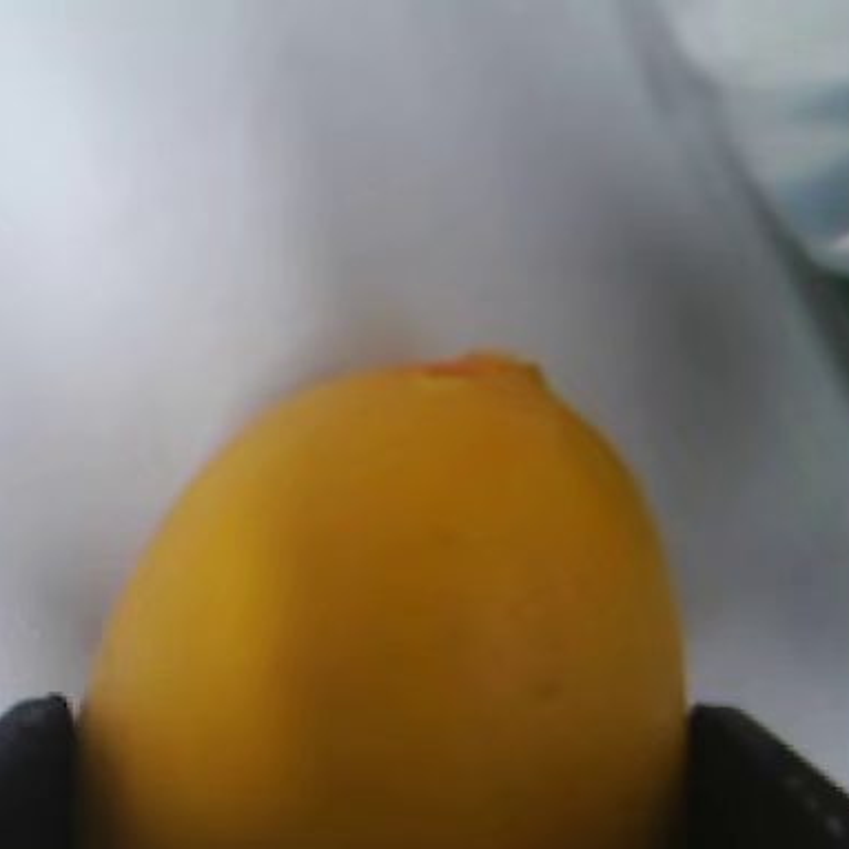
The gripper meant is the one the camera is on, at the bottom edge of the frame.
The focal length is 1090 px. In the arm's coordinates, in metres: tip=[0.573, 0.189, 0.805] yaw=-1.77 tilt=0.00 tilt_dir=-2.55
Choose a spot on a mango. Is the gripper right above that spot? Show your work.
Mango: at (384, 734)
Going straight down, the gripper lands at: (375, 815)
Error right in the image ≈ 0.000 m
Error up in the image ≈ 0.024 m
Image right, in the arm's axes = (cos(yaw), sin(yaw)) = (cos(-1.77), sin(-1.77)) = (-0.198, -0.980)
Image up, in the arm's axes = (-sin(yaw), cos(yaw)) = (0.980, -0.198)
Move = error right * image right + error up * image up = 0.000 * (-0.198, -0.980) + 0.024 * (0.980, -0.198) = (0.024, -0.005) m
New position = tip + move = (0.573, 0.189) + (0.024, -0.005) = (0.597, 0.184) m
Distance to move = sqrt(0.024^2 + (-0.005)^2) = 0.025 m
Lined up (within 0.02 m)? 0.025 >= 0.02, so no
